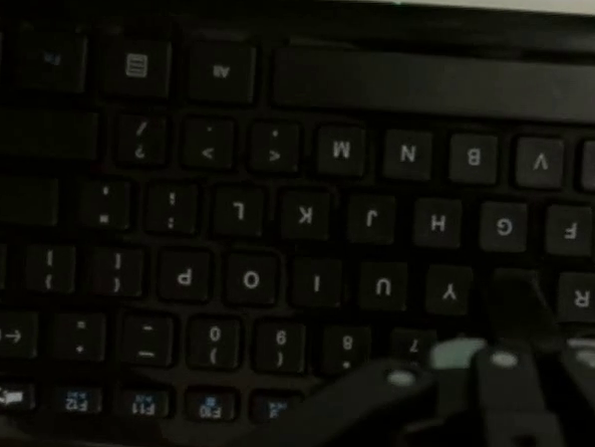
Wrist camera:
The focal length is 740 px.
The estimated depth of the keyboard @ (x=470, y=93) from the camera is 8.1 inches.
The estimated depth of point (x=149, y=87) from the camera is 8.4 inches.
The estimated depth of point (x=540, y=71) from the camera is 8.0 inches.
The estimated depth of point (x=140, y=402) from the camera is 8.3 inches.
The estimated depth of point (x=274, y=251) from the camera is 8.3 inches.
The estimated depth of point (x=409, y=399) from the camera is 4.5 inches.
